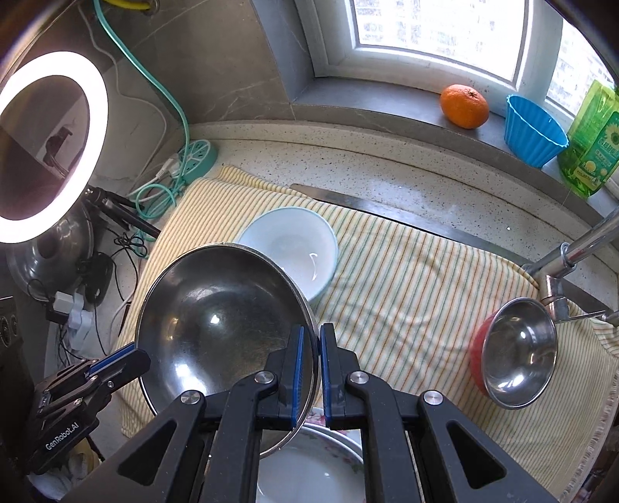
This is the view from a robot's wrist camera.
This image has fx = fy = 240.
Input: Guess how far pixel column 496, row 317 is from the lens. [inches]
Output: About 6.6in from the camera.
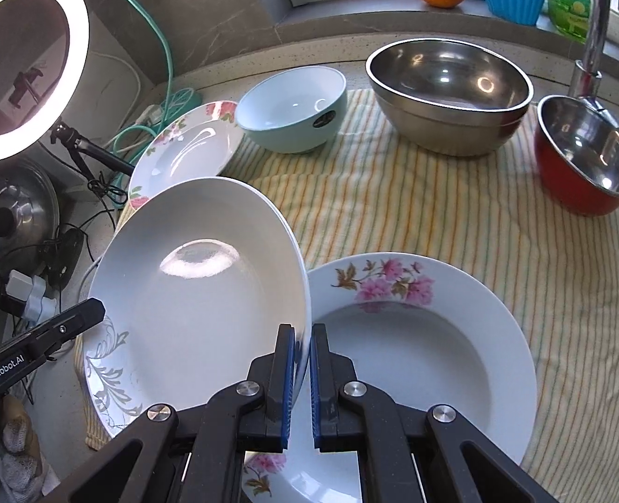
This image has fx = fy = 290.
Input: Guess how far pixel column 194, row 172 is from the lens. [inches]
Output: About 12.7in from the camera.
